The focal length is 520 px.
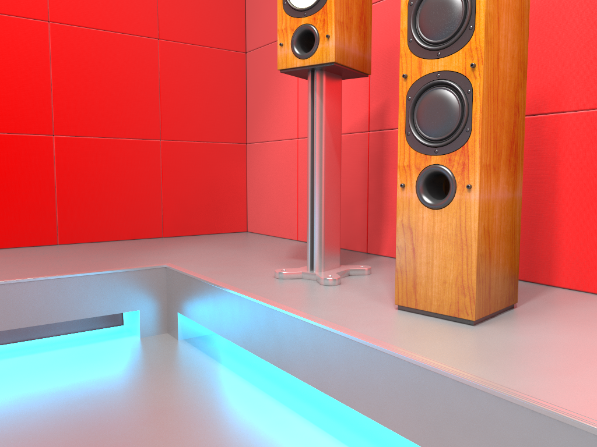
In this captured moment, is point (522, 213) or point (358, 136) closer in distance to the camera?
point (522, 213)

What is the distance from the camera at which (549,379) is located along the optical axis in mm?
820

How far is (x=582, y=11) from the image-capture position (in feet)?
4.60

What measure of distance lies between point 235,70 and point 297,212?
906mm

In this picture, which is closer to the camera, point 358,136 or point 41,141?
point 358,136

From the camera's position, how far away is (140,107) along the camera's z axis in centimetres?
255

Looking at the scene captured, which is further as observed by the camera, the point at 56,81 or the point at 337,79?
the point at 56,81

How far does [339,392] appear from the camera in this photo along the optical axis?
1080mm

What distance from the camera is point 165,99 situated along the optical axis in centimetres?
262

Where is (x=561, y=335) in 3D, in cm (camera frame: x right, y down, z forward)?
(53, 23, 105)

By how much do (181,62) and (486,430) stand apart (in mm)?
2365

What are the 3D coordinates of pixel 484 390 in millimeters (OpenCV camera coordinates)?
(283, 255, 788)

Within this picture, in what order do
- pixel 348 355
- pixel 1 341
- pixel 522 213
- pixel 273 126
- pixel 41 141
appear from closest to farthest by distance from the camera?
pixel 348 355
pixel 522 213
pixel 1 341
pixel 41 141
pixel 273 126

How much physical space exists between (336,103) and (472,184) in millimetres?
658

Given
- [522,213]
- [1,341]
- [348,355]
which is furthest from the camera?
[1,341]

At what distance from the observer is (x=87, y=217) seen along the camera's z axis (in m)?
2.45

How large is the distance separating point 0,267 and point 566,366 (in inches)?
69.3

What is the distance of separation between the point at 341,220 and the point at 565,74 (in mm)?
1075

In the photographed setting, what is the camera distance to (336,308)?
1.26 metres

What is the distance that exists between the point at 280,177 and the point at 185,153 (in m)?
0.52

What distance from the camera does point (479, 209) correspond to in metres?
1.09

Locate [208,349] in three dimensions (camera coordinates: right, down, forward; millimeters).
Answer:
(-297, 416, 1702)

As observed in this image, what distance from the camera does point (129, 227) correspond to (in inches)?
101
